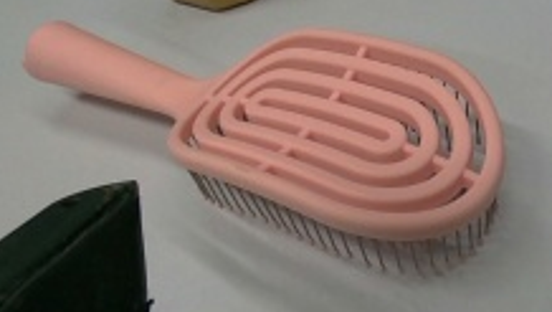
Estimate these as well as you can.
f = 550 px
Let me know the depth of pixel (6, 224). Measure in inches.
The depth is 9.4 in.
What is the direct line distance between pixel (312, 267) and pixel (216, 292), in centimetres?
Best guess: 3.3 cm.
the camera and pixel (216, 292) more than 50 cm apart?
no
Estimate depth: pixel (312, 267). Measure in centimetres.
It's 18.0 cm away.
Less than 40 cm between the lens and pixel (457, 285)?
yes
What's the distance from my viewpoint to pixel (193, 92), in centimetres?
Roughly 22.1 cm.
